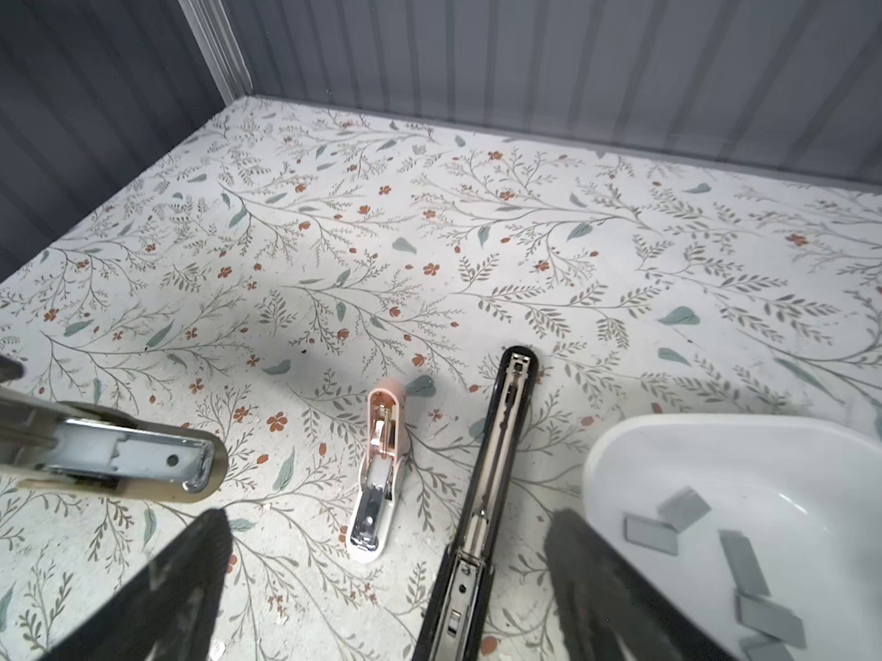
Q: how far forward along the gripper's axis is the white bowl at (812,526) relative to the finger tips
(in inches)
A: 3.2in along the approach axis.
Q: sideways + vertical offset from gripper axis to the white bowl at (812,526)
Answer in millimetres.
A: Move 250mm right and 116mm down.
